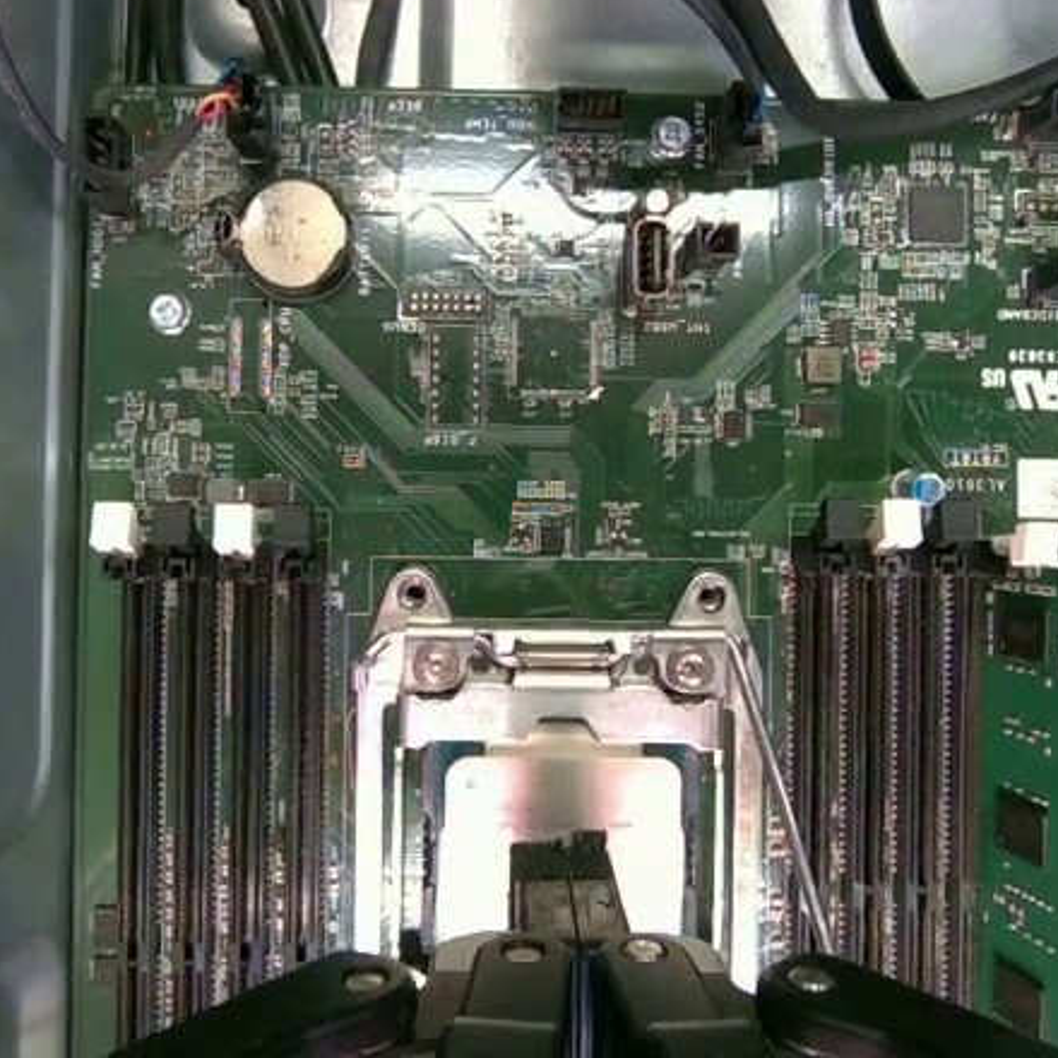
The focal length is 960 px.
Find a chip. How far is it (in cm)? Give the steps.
Pixel: (1018, 816)
Edges: (1018, 858), (1023, 793)
Size in the image = sqrt((1023 - 1018)^2 + (858 - 793)^2) = 65 px
Real size ≈ 1.1 cm
Depth = focal length * real size / size in the image = 960 * 1.1 / 65 = 16.2 cm
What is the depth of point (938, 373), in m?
0.182
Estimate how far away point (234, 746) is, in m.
0.175
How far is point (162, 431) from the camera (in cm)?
17.8
